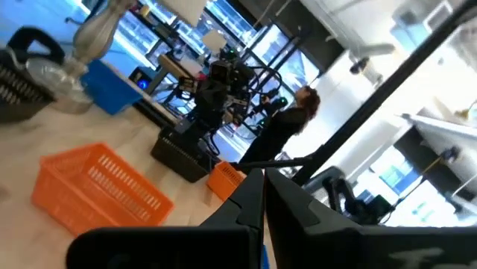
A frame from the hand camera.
If the photo were mistakenly rotated 180 degrees and then flipped top-to-bottom, which side of centre would the black basket at (16,92) be on, left or right?
right

Does the black basket at (16,92) appear somewhere other than left of the photo's centre?
no

